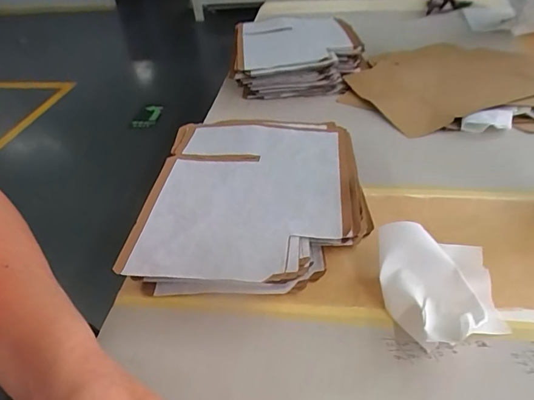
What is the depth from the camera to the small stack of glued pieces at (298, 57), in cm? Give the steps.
Edges: (233, 59), (363, 59)
True span across the view ≈ 23.5 cm
Span in pixels = 363 - 233 = 130 px
Focal length ≈ 420 px
Depth = focal length × true span / span in pixels = 420 × 23.5 / 130 = 75.9 cm
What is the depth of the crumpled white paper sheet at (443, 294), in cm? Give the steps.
Edges: (379, 229), (509, 332)
True span across the view ≈ 12.7 cm
Span in pixels = √((509 - 379)² + (332 - 229)²) = 166 px
Depth = focal length × true span / span in pixels = 420 × 12.7 / 166 = 32.1 cm
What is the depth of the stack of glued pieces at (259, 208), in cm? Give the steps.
Edges: (129, 234), (373, 229)
True span across the view ≈ 25.5 cm
Span in pixels = √((373 - 129)² + (234 - 229)²) = 244 px
Depth = focal length × true span / span in pixels = 420 × 25.5 / 244 = 43.9 cm
